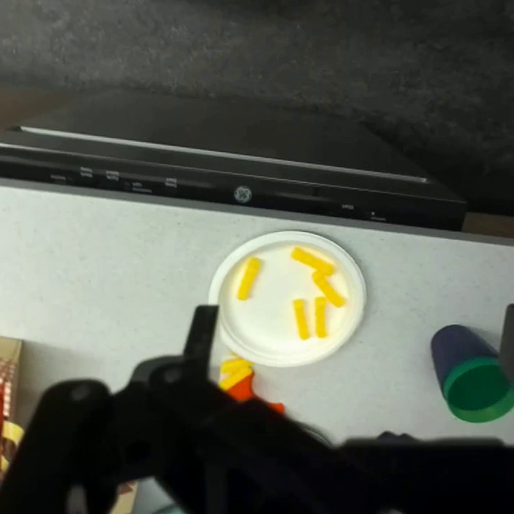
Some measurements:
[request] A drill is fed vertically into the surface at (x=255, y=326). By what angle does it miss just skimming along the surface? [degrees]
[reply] Roughly 86°.
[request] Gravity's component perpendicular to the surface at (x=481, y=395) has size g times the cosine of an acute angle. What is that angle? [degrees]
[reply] Roughly 8°.
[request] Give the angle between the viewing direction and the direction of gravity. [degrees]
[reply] Roughly 24°.
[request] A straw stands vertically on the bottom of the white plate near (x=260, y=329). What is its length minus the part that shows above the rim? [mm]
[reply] Roughly 10 mm.
